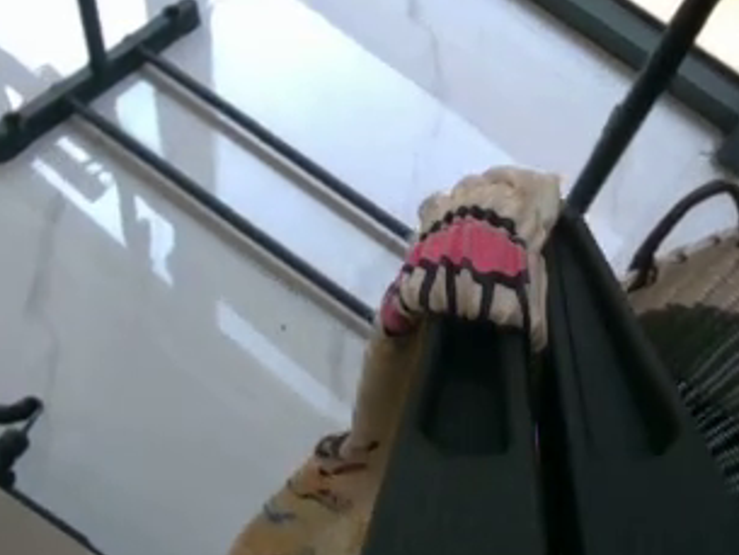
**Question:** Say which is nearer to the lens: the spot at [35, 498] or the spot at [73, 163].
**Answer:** The spot at [35, 498]

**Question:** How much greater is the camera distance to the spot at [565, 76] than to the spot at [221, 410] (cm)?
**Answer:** 25 cm

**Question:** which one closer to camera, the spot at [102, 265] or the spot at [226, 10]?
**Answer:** The spot at [102, 265]

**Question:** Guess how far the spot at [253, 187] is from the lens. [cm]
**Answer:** 110 cm

